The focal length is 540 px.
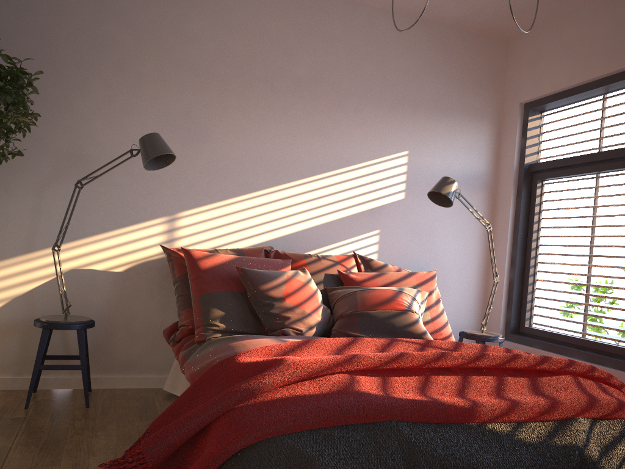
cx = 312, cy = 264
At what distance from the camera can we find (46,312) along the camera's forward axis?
3.45m

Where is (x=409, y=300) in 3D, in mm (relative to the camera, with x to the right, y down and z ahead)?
(585, 221, 3271)

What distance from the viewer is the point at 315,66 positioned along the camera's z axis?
398cm

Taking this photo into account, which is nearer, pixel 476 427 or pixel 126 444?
pixel 476 427

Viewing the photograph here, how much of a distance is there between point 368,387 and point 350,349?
406 millimetres

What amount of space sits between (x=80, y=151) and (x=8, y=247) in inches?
29.4

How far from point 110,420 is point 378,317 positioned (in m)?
1.59

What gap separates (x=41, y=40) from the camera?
337cm

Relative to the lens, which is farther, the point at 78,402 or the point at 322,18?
the point at 322,18

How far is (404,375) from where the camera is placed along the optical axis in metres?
2.12

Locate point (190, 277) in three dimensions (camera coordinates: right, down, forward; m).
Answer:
(-0.72, 0.08, 3.19)

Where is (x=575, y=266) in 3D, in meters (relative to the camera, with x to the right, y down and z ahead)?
(1.93, 0.02, 3.97)

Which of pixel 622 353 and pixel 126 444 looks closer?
pixel 126 444

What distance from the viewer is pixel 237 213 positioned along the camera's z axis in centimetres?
384

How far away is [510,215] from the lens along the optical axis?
4.42 m

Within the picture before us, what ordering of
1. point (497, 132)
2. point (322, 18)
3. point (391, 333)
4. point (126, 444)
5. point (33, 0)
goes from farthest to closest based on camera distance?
point (497, 132), point (322, 18), point (33, 0), point (391, 333), point (126, 444)

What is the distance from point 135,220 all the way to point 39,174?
0.63 meters

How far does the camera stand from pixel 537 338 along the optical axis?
4.25 metres

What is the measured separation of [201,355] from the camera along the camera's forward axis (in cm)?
278

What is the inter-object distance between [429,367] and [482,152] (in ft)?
9.58

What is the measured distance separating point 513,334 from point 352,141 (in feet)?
6.60

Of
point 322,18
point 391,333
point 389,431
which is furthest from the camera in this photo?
point 322,18

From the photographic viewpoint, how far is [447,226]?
444 centimetres
